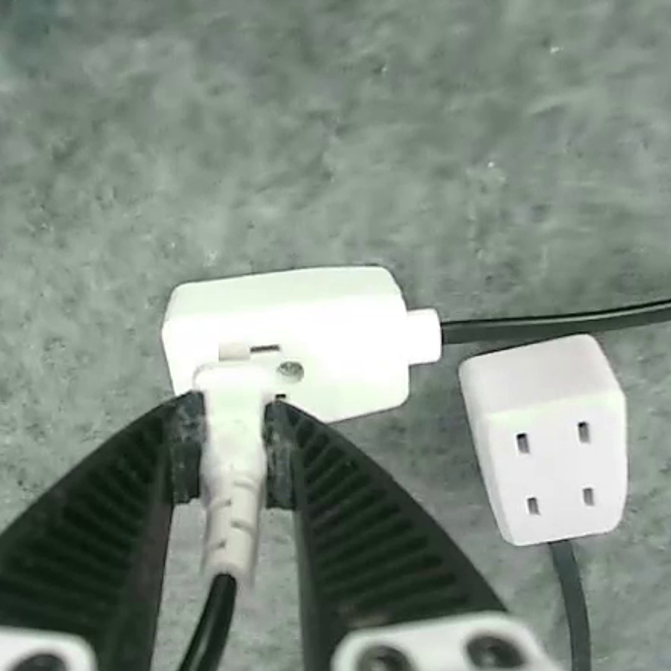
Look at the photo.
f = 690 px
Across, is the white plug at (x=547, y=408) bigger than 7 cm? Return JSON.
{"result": false}
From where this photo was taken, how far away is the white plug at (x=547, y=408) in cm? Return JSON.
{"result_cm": 14.3}
